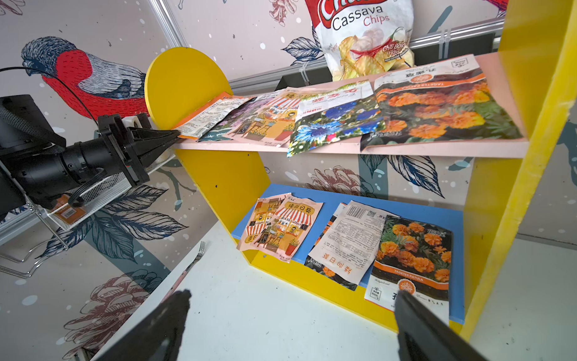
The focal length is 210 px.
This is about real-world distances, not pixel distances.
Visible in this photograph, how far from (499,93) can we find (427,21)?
0.30m

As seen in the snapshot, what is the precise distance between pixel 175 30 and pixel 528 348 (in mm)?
1109

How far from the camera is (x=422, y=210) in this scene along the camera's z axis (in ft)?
1.42

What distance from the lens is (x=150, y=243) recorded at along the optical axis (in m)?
0.73

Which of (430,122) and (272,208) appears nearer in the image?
(430,122)

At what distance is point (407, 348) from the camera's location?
8.0 cm

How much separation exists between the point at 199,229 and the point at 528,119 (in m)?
0.93

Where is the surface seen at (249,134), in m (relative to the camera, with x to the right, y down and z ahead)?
(-0.056, -0.061, 0.301)

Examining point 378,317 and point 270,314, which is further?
point 270,314

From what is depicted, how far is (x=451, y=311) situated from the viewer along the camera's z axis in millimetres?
300

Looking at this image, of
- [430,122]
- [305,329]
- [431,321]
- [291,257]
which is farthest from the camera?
[305,329]

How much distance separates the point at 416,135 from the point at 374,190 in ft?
1.77

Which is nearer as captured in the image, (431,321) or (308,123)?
(431,321)

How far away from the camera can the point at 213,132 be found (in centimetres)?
36.5

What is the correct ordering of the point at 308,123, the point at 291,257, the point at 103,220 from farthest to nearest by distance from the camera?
the point at 103,220
the point at 291,257
the point at 308,123

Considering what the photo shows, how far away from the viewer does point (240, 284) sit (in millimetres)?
605

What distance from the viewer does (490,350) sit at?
0.36m

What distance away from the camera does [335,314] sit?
18.67 inches

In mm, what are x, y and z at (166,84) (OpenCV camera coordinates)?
(-233, -171, 402)

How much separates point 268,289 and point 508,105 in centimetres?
56.5

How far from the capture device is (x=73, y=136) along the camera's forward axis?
555 millimetres

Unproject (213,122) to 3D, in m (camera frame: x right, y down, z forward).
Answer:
(-0.140, -0.101, 0.391)

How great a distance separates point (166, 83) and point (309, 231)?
40.6cm
